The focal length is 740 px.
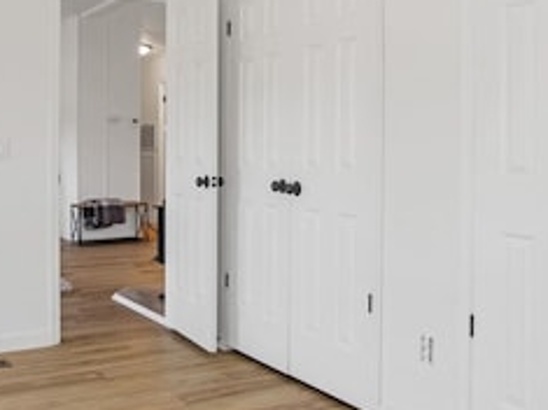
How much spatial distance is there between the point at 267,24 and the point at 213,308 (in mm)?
1643

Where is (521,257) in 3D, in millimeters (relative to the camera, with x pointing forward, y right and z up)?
(2619, 831, -167)

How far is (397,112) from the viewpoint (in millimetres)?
3065

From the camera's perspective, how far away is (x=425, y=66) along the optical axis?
291 cm

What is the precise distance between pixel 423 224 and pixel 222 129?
1.72 metres

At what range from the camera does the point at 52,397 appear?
11.8 ft

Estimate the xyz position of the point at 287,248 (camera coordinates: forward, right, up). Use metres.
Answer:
(3.90, 0.06, -0.21)

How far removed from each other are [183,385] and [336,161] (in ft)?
4.47

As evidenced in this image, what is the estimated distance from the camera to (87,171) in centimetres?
855

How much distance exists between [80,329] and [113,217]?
3680 millimetres

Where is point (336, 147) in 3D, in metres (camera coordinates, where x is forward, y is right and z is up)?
(3.48, 0.28, 0.27)

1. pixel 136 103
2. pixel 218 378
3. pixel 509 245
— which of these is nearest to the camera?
pixel 509 245

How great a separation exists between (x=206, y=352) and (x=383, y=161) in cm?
178

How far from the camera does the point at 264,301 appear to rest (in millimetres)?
4122

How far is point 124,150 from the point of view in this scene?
8.78 metres

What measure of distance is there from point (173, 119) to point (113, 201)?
391 centimetres

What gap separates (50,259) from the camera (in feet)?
14.4

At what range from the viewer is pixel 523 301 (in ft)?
8.61

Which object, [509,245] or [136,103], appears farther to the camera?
[136,103]

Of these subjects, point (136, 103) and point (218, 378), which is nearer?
point (218, 378)

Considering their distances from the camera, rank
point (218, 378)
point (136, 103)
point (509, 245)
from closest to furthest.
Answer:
1. point (509, 245)
2. point (218, 378)
3. point (136, 103)

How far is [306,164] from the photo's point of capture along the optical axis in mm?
3674
